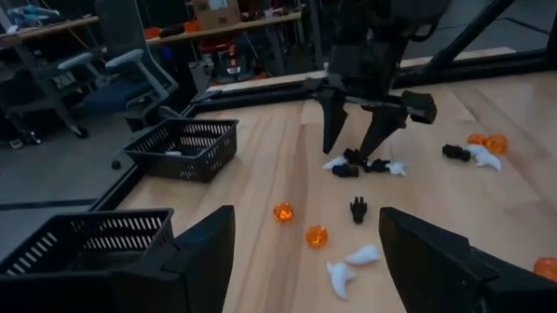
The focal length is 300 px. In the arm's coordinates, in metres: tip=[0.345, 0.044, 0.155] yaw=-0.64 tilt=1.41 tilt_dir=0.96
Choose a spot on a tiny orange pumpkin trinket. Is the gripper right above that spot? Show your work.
Tiny orange pumpkin trinket: at (551, 268)
Going straight down, the gripper lands: below the picture
Error right in the picture ≈ 0.171 m
Error up in the picture ≈ 0.083 m
Picture right, in the arm's axes = (cos(yaw), sin(yaw)) = (cos(-0.64), sin(-0.64)) = (0.802, -0.597)
Picture up, in the arm's axes = (-sin(yaw), cos(yaw)) = (0.597, 0.802)
Move = error right × picture right + error up × picture up = 0.171 × (0.802, -0.597) + 0.083 × (0.597, 0.802) = (0.187, -0.036) m
New position = tip + move = (0.345, 0.044) + (0.187, -0.036) = (0.532, 0.008) m
Length of the move = √(0.187² + (-0.036)²) = 0.190 m
Lined up (within 0.02 m)? 0.190 ≥ 0.02, so no
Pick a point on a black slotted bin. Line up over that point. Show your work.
Black slotted bin: at (200, 138)
Going straight down, the gripper lands: below the picture
Error right in the picture ≈ -0.193 m
Error up in the picture ≈ 0.391 m
Picture right, in the arm's axes = (cos(yaw), sin(yaw)) = (cos(-0.64), sin(-0.64)) = (0.802, -0.597)
Picture up, in the arm's axes = (-sin(yaw), cos(yaw)) = (0.597, 0.802)
Move = error right × picture right + error up × picture up = -0.193 × (0.802, -0.597) + 0.391 × (0.597, 0.802) = (0.079, 0.429) m
New position = tip + move = (0.345, 0.044) + (0.079, 0.429) = (0.424, 0.473) m
Length of the move = √(0.079² + 0.429²) = 0.436 m
Lined up before moving (within 0.02 m)? 0.436 ≥ 0.02, so no
